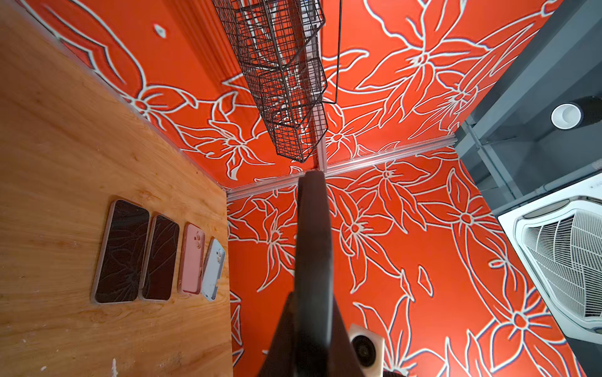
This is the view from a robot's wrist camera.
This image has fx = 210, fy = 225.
object width the dark phone at pixel [160, 263] (millimetres)	59
measured depth of the dark phone at pixel [160, 263] (millimetres)	409
